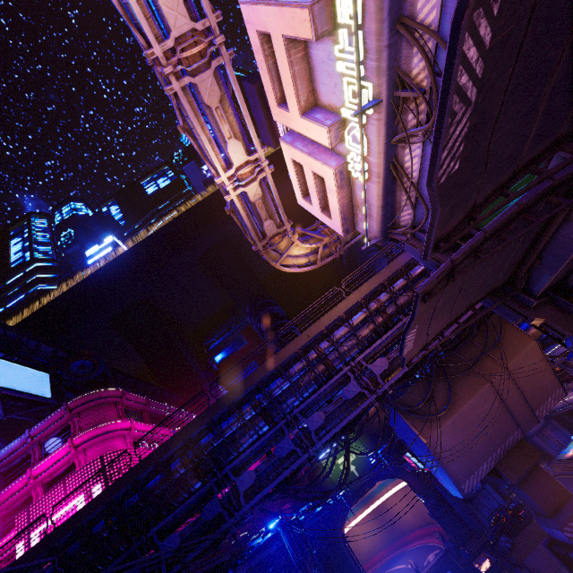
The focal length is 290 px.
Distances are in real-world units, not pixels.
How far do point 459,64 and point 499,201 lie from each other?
7775 mm

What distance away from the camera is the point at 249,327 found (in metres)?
73.8

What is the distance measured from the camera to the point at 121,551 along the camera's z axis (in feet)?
53.4

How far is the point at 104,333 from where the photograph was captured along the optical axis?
68000 millimetres

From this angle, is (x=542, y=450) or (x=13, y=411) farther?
(x=13, y=411)

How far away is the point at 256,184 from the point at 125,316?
64969mm

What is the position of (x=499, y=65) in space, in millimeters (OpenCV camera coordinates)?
(1706, -1771, 2299)

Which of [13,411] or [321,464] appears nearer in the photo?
[321,464]

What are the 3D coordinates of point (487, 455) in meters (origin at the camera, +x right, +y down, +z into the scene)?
(12.97, 10.89, 18.48)

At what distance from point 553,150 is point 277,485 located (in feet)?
59.5

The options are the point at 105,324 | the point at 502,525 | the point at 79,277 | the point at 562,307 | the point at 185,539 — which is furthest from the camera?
the point at 79,277

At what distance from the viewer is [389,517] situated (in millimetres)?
60469

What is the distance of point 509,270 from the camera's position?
770cm

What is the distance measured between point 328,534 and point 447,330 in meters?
39.7

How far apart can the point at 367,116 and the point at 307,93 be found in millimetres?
2273

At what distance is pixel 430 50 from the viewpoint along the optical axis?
596 cm

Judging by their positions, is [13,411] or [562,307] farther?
[13,411]

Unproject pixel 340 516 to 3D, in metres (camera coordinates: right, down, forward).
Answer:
(7.99, 33.87, 42.25)

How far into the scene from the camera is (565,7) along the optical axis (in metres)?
2.38

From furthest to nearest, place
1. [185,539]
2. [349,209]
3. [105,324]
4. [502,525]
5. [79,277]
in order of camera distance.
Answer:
[79,277], [105,324], [502,525], [185,539], [349,209]

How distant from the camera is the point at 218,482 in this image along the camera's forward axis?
1656 centimetres

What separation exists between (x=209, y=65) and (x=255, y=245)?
897 cm

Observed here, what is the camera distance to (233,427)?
666 inches
